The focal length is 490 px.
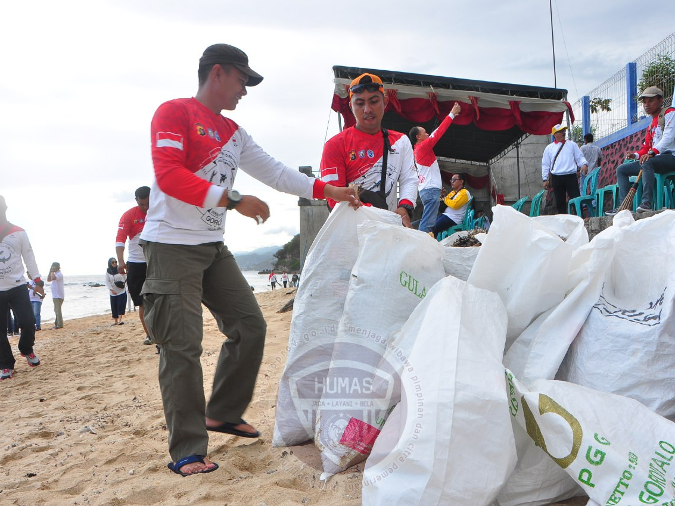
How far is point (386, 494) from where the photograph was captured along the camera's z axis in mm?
1095

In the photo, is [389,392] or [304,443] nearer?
[389,392]

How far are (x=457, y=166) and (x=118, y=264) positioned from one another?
9.11 m

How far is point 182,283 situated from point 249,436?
0.69 meters

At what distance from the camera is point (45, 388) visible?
369 cm

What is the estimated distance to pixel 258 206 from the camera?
1.73 meters

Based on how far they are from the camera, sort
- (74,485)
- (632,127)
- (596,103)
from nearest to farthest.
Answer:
(74,485), (632,127), (596,103)

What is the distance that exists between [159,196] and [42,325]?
1377cm

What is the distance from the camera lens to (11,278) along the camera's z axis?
13.8ft

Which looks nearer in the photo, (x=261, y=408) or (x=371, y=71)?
(x=261, y=408)

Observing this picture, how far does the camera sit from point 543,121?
292 inches

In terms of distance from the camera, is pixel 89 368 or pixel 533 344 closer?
pixel 533 344

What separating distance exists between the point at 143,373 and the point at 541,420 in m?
3.37

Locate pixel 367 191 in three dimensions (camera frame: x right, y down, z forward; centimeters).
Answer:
(14, -30, 237)

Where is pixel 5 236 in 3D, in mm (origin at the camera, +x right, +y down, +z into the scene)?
(-2851, -141, 4249)

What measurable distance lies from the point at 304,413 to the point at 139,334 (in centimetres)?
537

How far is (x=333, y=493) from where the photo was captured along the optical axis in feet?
4.67

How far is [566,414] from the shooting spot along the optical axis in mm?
1098

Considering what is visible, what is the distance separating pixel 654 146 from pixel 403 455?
167 inches

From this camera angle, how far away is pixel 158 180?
1651 mm

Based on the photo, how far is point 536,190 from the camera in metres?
12.9

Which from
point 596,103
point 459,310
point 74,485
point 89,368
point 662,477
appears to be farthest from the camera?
point 596,103

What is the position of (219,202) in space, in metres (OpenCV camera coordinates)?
(-0.40, -0.17, 1.65)
